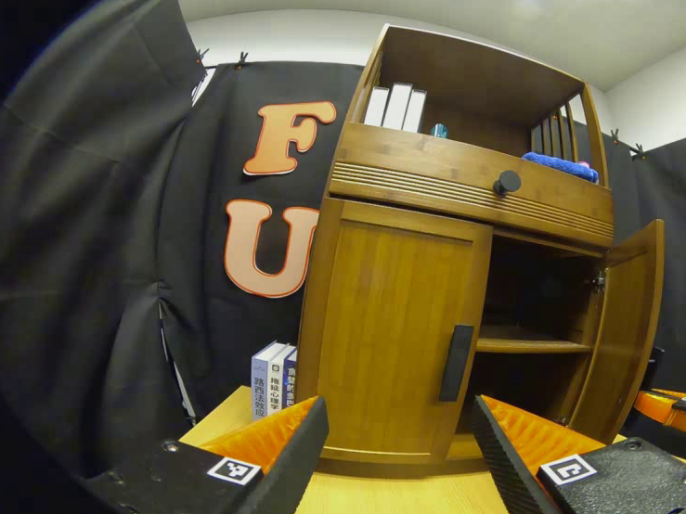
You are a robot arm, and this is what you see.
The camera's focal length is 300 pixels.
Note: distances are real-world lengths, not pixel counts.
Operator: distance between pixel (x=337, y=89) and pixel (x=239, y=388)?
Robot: 117.8 centimetres
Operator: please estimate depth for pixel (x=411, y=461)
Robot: 42.2 centimetres
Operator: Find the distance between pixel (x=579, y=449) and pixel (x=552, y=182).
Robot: 52.7 centimetres
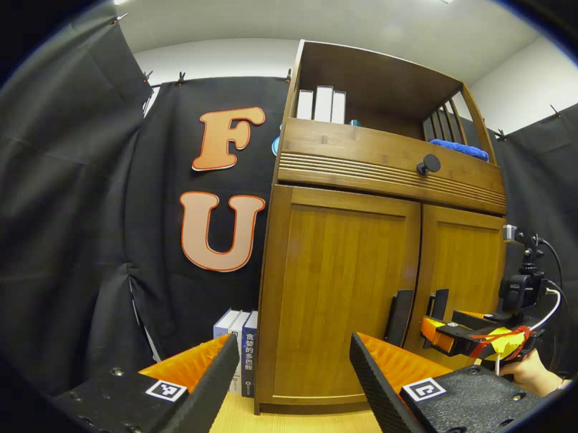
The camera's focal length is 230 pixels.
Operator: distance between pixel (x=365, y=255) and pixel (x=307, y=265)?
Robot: 10.2 centimetres
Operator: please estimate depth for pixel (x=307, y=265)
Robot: 36.1 centimetres
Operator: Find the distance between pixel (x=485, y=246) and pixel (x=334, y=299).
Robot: 36.9 centimetres
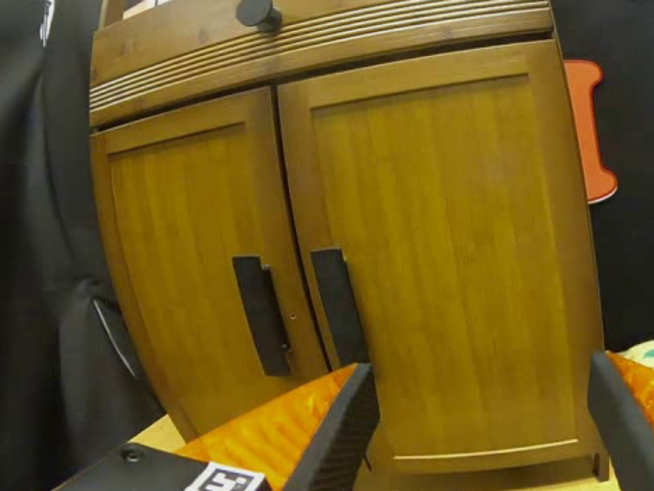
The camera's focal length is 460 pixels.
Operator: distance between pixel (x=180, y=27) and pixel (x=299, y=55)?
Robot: 17.5 centimetres
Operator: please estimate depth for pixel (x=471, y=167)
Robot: 37.6 centimetres
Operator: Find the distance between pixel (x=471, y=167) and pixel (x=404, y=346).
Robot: 21.4 centimetres
